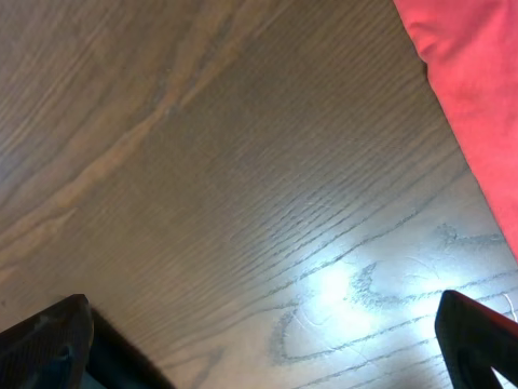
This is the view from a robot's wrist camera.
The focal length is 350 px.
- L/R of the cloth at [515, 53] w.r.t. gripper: Right
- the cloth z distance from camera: 0.200 m
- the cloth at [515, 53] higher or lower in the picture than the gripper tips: Higher
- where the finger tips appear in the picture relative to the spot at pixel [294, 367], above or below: Above
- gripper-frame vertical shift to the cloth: Up by 0.061 m
